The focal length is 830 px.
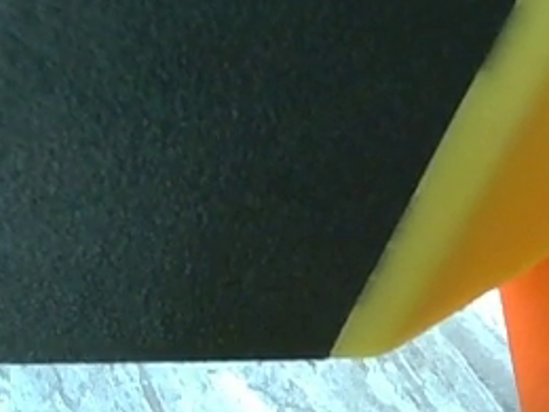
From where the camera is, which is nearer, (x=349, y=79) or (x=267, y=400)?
(x=349, y=79)

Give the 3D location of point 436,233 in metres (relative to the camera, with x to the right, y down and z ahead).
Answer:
(0.012, 0.002, 0.062)

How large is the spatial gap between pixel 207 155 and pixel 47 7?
0.013 m

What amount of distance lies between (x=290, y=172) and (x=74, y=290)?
0.019 m

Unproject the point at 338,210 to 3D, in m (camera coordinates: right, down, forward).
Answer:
(0.005, 0.000, 0.061)

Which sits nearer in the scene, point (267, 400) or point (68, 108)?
point (68, 108)

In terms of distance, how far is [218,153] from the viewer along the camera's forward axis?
0.190 ft

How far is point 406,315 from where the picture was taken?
0.217ft

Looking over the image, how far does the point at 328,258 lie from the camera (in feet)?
0.206

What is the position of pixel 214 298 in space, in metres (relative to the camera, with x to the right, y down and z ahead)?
(-0.004, 0.007, 0.064)

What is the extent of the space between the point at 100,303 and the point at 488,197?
0.031m

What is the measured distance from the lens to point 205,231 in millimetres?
61

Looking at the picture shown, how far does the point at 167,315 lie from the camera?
0.065 meters

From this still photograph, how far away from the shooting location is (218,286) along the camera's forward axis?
2.51 inches

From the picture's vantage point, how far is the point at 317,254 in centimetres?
6.3

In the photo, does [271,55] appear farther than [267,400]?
No

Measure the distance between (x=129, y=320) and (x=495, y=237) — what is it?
0.099ft

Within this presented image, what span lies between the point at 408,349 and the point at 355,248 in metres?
0.060

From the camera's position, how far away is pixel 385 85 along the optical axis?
0.183 ft

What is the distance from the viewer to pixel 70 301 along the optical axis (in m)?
0.064
